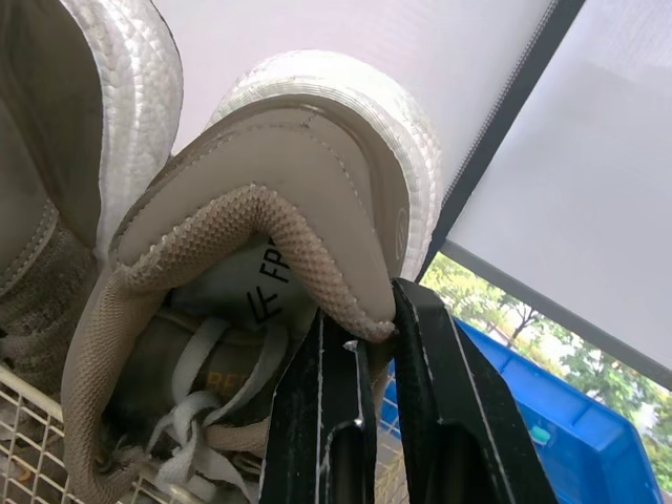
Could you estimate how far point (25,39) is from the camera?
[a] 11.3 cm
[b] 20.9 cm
a
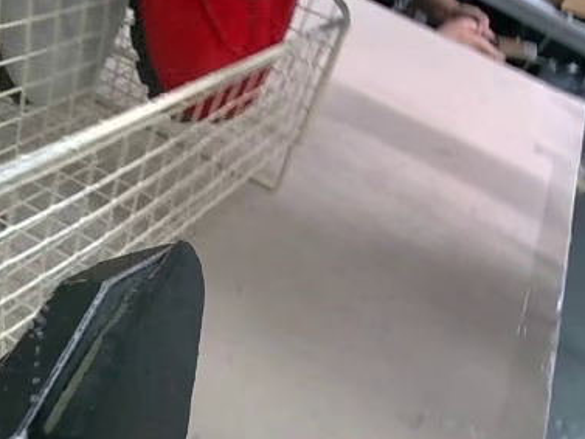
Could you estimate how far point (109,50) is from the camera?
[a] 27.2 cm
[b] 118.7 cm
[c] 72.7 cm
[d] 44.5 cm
a
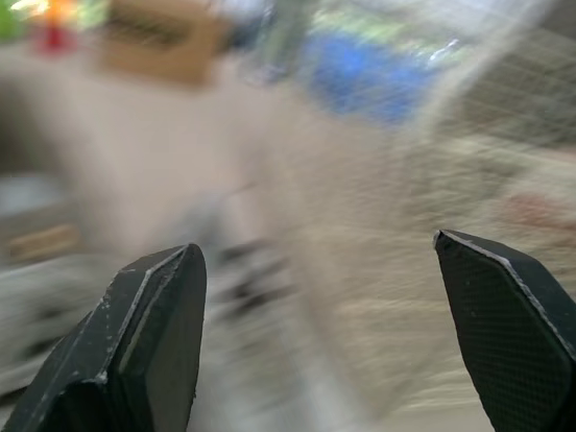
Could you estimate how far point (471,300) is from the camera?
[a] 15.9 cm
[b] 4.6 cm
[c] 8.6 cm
c
